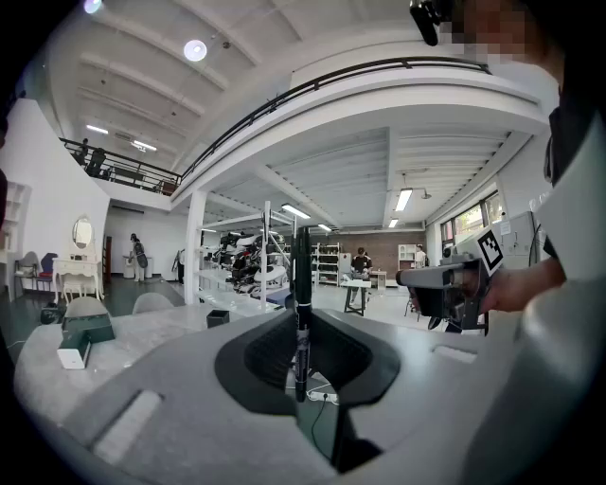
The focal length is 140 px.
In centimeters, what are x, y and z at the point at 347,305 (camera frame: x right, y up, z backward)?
(114.7, -168.9, -342.0)

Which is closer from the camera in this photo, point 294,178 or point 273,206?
point 294,178

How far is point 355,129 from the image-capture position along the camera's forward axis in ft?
3.91

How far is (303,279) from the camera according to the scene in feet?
0.34

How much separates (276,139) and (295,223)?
112.7 cm

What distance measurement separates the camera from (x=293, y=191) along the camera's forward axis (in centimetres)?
309.4

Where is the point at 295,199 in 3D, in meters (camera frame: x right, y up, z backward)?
(-0.161, 0.979, -3.333)

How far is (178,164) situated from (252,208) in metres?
4.35

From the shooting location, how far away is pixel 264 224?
151.4 centimetres

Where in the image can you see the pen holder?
(219, 316)

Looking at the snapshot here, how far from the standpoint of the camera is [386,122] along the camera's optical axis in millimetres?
1031

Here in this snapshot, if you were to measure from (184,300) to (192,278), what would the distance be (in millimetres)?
793

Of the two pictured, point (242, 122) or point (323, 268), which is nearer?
point (242, 122)

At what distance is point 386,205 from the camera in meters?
3.29

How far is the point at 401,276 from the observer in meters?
0.19

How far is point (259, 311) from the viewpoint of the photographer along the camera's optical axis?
1843 mm

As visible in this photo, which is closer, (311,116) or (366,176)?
(311,116)

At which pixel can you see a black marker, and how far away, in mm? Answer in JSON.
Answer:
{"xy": [301, 284], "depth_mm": 102}

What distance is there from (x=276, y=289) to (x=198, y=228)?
2.13 m
